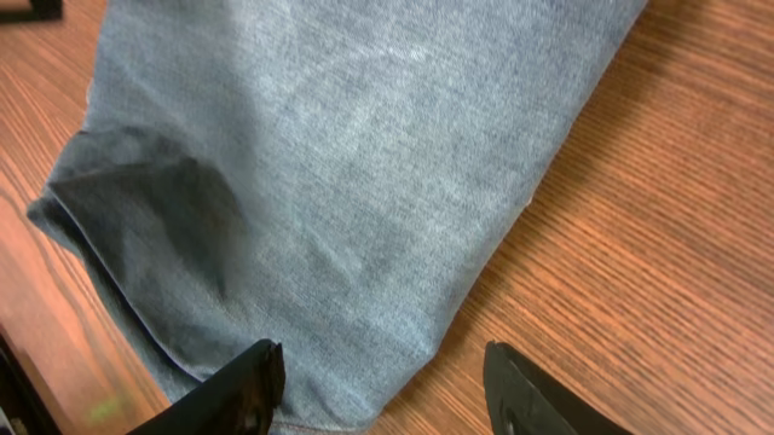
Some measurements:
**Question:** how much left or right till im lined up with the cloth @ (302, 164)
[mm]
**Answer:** 43 left

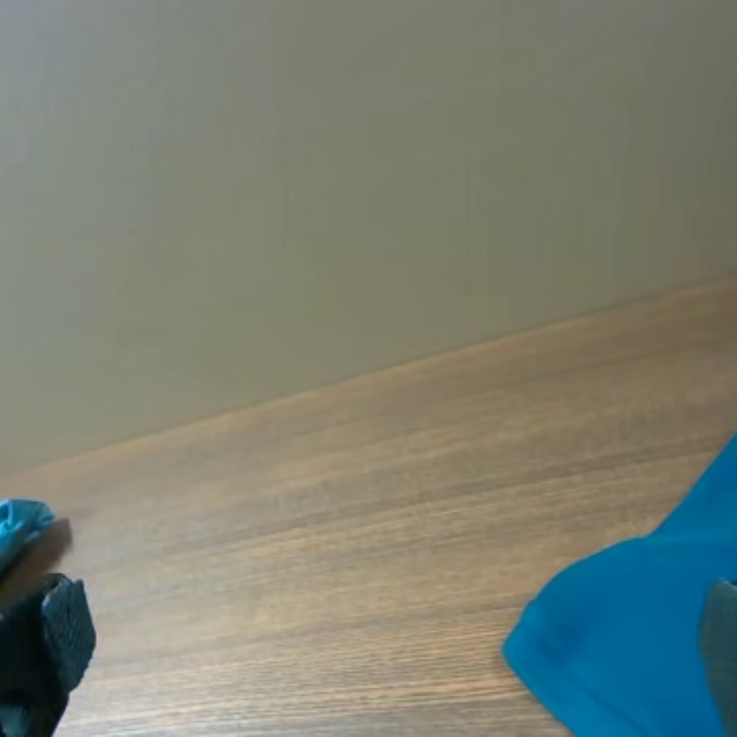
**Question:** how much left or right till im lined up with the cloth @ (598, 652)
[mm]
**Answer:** 86 right

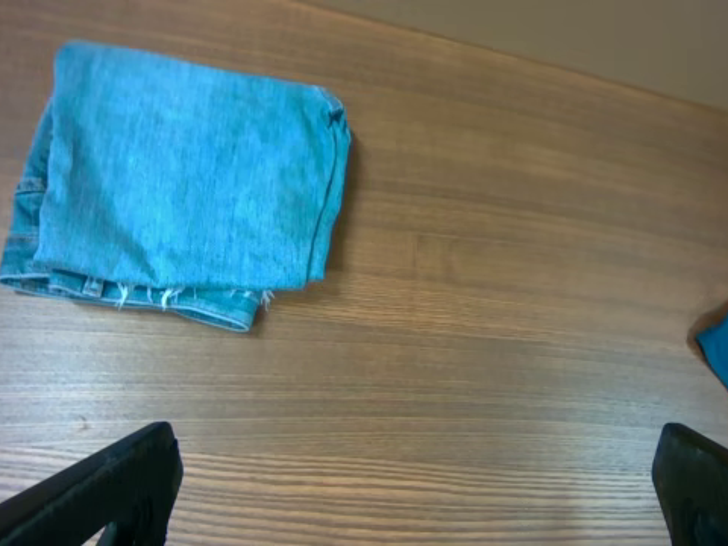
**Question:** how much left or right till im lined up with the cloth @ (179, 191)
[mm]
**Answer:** 206 left

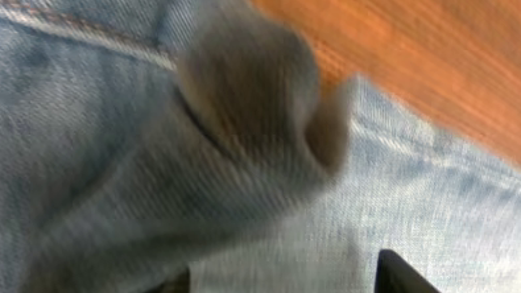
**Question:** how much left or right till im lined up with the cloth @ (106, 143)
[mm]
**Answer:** 37 left

